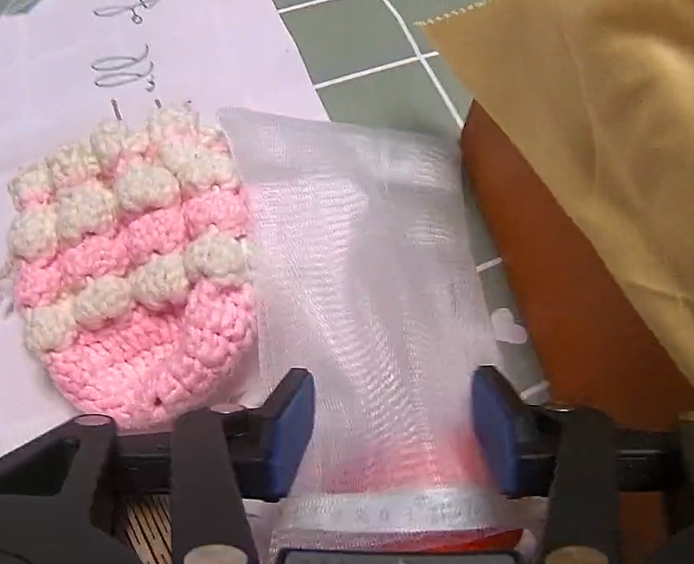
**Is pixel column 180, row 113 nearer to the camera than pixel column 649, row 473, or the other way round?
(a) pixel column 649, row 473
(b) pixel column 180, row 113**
a

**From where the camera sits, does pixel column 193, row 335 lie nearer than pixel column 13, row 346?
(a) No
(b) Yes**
b

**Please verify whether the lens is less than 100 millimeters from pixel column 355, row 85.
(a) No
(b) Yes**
a

